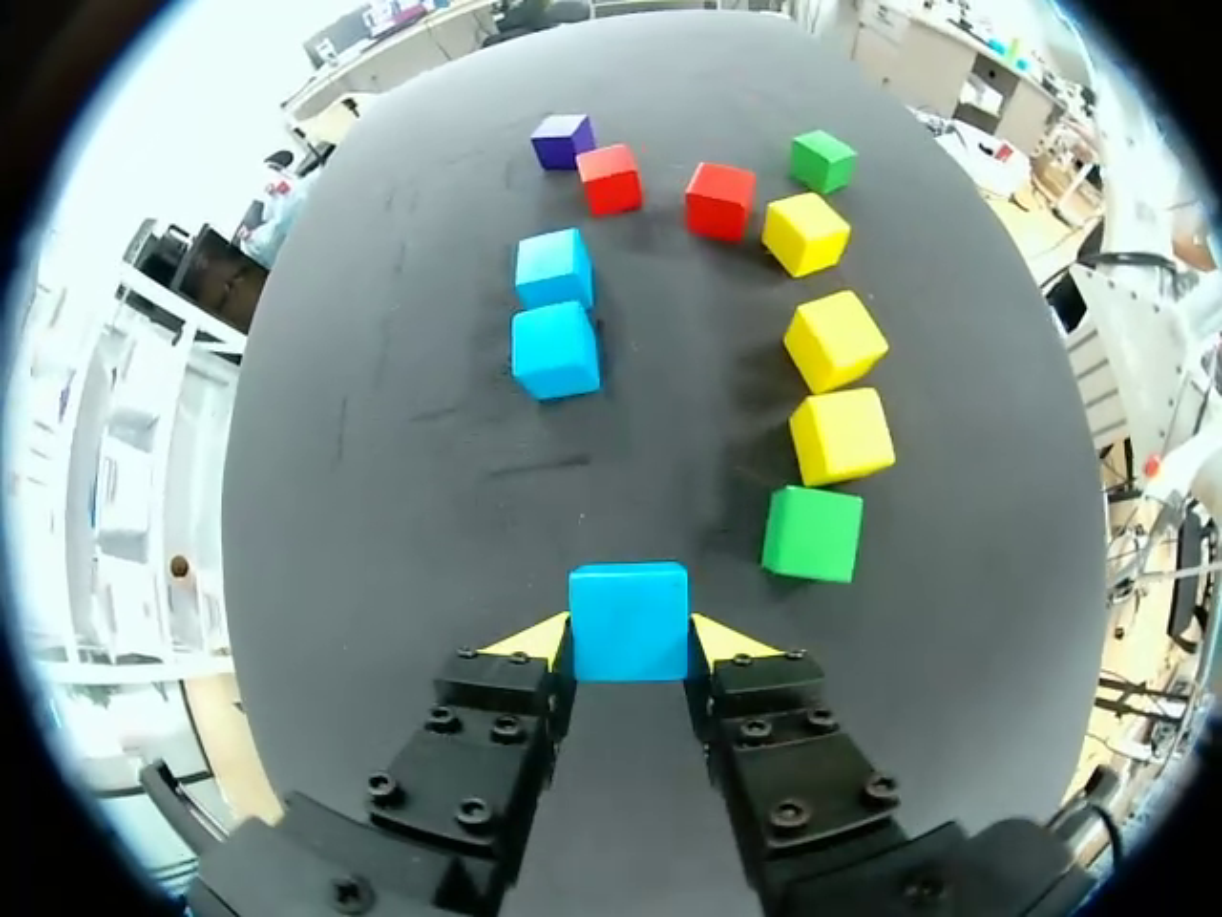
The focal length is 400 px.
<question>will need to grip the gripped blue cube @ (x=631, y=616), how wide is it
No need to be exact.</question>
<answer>3 cm</answer>
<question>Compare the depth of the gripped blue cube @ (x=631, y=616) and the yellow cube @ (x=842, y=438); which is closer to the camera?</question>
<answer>The gripped blue cube</answer>
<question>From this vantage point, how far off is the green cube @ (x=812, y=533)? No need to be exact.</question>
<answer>13 cm</answer>
